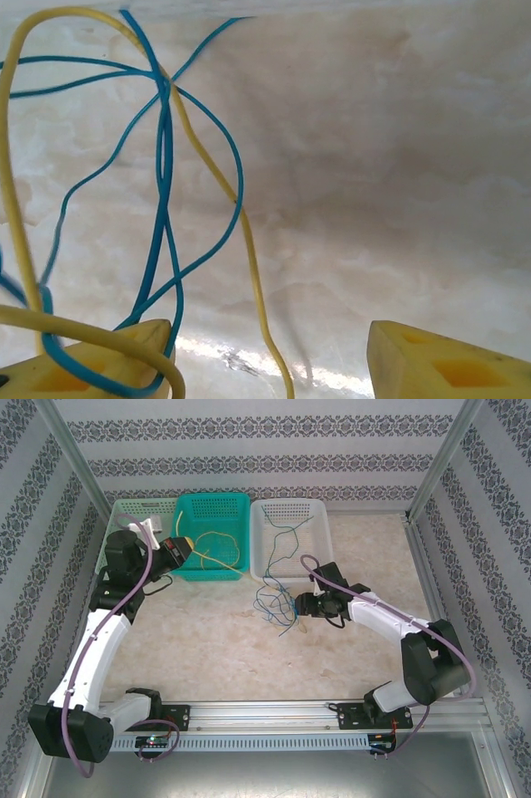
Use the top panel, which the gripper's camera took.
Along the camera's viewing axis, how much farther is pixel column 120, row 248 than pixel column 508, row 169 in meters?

0.054 m

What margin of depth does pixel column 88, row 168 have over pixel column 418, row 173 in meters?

0.050 m

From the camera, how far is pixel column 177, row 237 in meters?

0.172 m

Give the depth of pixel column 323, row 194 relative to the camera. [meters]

0.149 m

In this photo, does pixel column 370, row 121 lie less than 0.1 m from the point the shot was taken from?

Nope

